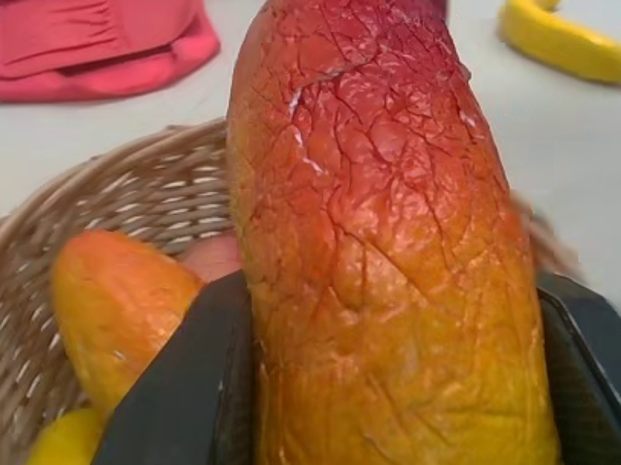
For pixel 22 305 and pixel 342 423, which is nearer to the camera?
pixel 342 423

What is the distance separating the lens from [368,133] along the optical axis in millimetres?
77

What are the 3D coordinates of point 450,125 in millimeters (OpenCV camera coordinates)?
(18, -14, 80)

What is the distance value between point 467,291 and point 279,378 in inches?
0.92

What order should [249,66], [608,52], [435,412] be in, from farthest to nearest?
[608,52] > [249,66] > [435,412]

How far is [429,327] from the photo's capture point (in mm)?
65

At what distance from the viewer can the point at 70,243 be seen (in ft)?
0.628

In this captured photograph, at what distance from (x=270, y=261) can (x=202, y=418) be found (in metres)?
0.023

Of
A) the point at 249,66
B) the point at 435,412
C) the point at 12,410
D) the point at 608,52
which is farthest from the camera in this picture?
the point at 608,52

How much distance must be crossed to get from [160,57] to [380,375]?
0.523 metres

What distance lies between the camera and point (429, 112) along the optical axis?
81 mm

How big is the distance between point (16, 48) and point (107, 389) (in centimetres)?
48.2

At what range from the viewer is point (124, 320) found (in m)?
0.171

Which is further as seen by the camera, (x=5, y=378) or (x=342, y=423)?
(x=5, y=378)

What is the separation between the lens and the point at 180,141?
239 millimetres

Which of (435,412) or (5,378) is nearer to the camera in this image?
(435,412)

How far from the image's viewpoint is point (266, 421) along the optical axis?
0.069 meters

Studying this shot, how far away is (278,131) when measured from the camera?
0.082 m

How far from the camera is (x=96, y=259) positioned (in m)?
0.184

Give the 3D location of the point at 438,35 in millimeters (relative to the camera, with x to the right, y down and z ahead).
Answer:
(20, -31, 97)

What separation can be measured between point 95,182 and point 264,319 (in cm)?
17.7

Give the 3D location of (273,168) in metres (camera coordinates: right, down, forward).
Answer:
(-0.005, -0.008, 0.080)
